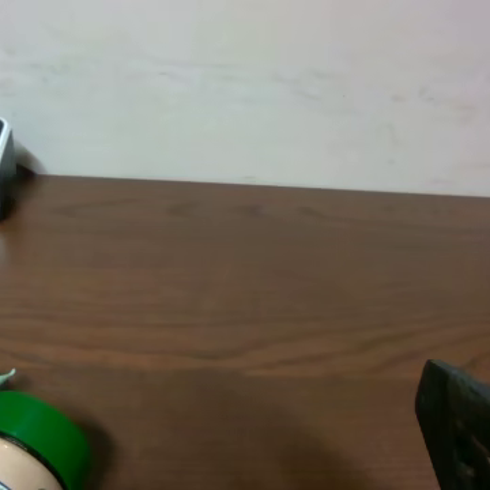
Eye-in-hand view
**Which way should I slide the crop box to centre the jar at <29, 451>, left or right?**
left

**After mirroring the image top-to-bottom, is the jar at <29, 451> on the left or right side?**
left

